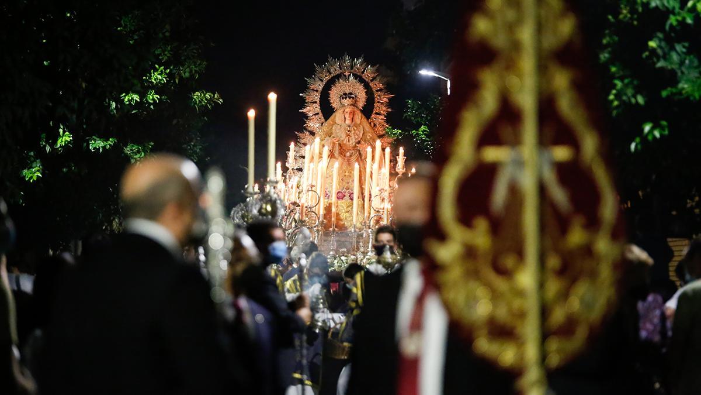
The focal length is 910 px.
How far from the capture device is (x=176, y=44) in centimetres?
2208

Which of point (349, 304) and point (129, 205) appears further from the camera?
point (349, 304)

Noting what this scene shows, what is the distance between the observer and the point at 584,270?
11.1ft

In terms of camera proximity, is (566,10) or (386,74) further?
(386,74)

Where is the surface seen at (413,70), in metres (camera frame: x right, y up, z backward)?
(0.69, 1.38, -9.95)

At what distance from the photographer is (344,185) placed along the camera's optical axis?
2912 centimetres

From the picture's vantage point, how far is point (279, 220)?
8281 millimetres

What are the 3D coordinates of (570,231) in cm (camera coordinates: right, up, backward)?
(81, -12, -336)

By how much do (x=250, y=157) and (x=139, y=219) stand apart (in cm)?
260

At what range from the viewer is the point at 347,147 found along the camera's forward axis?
28953mm

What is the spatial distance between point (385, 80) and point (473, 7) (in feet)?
84.4

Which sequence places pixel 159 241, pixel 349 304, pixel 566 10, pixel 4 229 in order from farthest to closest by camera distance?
pixel 349 304, pixel 4 229, pixel 566 10, pixel 159 241

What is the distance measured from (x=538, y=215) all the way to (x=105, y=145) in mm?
16408

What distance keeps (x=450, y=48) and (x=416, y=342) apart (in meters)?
1.21

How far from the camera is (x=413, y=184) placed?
4.03m

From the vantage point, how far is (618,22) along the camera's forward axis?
855cm

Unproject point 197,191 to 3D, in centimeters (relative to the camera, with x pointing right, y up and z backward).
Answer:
(-51, 2, -305)

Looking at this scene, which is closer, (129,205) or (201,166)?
(129,205)

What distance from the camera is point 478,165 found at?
11.1ft

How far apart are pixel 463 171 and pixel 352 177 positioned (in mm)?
25676

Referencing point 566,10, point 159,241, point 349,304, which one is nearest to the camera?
point 159,241

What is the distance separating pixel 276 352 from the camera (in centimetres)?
484

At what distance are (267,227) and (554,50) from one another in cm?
253
